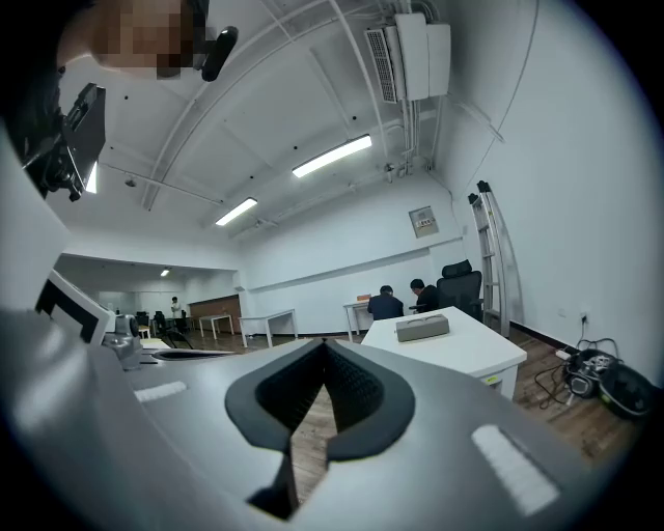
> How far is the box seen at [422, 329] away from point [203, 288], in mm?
7883 mm or so.
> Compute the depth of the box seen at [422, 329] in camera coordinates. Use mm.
I'd estimate 625 mm.
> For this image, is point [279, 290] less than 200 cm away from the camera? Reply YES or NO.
NO
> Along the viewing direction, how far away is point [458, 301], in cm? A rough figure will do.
Looks like 134 cm.
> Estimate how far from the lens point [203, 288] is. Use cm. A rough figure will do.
It's 579 cm away.
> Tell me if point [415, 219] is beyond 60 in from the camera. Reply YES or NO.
YES
